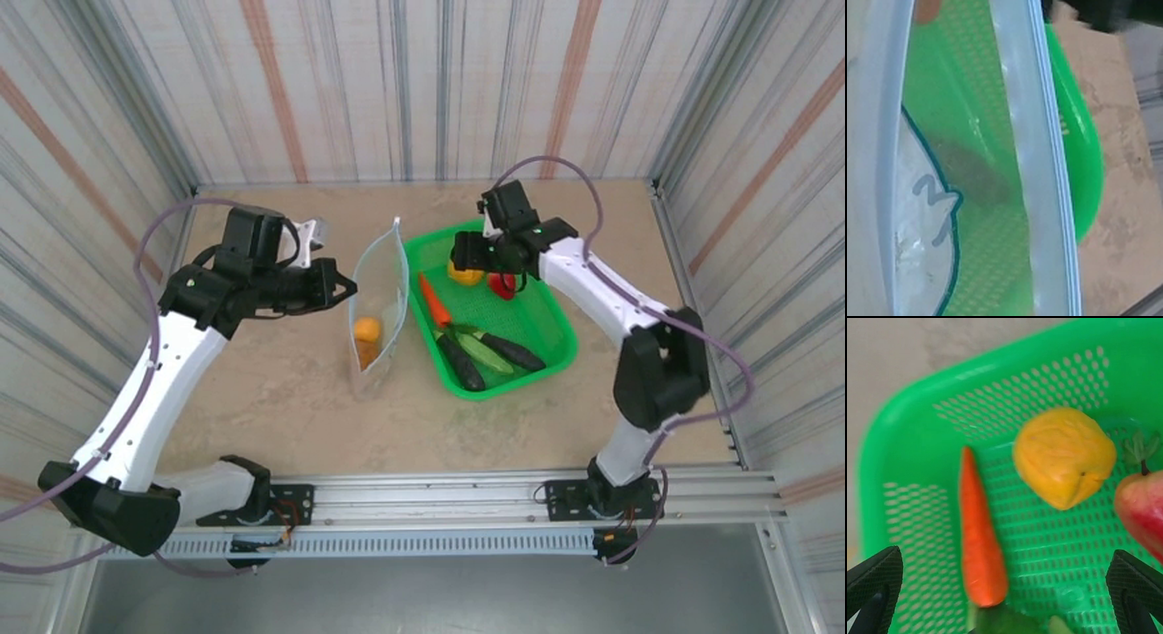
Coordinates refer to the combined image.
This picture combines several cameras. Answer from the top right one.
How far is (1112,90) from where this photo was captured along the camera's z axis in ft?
2.402

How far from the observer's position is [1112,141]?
713mm

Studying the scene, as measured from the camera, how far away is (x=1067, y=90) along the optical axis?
1.560 feet

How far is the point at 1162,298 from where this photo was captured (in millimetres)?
751

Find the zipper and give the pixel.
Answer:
(881, 184)

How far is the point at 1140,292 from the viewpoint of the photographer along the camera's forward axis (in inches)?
28.21
